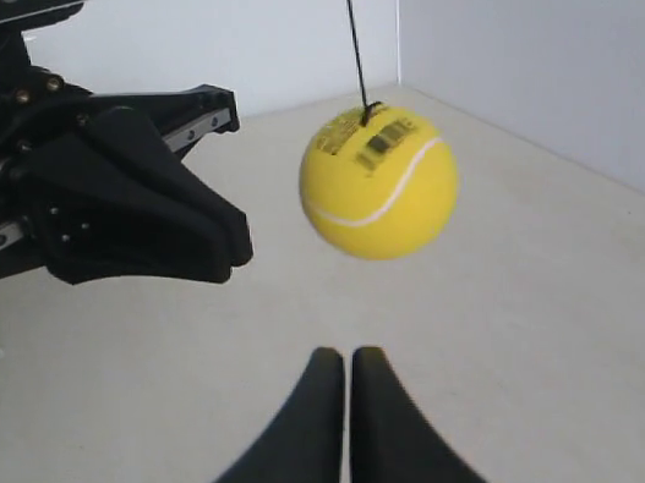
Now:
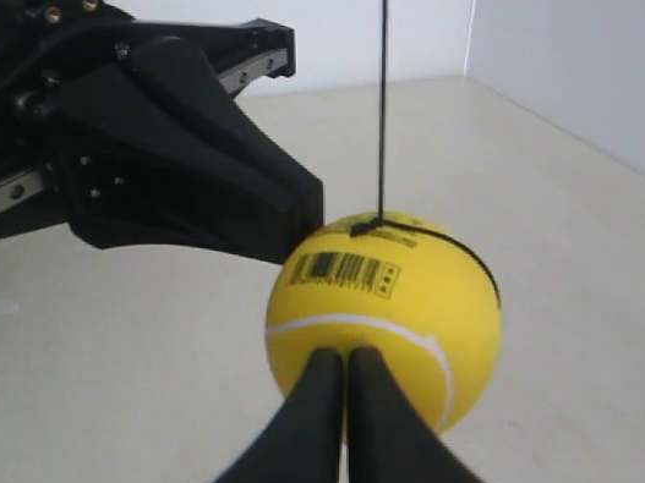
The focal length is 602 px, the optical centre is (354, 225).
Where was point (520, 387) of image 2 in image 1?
[461, 365]
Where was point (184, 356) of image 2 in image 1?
[160, 377]
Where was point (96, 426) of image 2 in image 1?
[86, 448]
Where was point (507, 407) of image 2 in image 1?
[450, 384]
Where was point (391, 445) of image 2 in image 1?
on the gripper
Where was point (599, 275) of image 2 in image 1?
[531, 258]
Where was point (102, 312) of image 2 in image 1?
[82, 348]
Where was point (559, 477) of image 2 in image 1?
[495, 436]
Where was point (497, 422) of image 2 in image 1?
[441, 397]
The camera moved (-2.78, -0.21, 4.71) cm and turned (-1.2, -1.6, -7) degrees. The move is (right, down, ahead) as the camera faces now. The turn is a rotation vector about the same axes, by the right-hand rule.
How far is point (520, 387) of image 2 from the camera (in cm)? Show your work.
Same point in image 1: (461, 365)
Lens distortion: small
With the camera's turn undone = (461, 365) rotated by (1.2, 1.6, 7) degrees = (461, 365)
Shift in x = 461 - 520 = -59 px
Pixels from centre = 461 - 354 = 107 px
Depth = (focal length · move right - pixels from centre · move ahead) / shift = (602 · (-2.78) - 107 · 4.71) / (-59) = (-1673.56 - 503.97) / (-59) = -2177.53 / (-59) = 36.9 cm
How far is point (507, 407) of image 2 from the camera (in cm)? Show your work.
Same point in image 1: (450, 384)
Lens distortion: small
With the camera's turn undone = (450, 384) rotated by (1.2, 1.6, 7) degrees = (447, 383)
Shift in x = 447 - 507 = -60 px
Pixels from centre = 447 - 354 = 93 px
Depth = (focal length · move right - pixels from centre · move ahead) / shift = (602 · (-2.78) - 93 · 4.71) / (-60) = (-1673.56 - 438.03) / (-60) = -2111.59 / (-60) = 35.2 cm
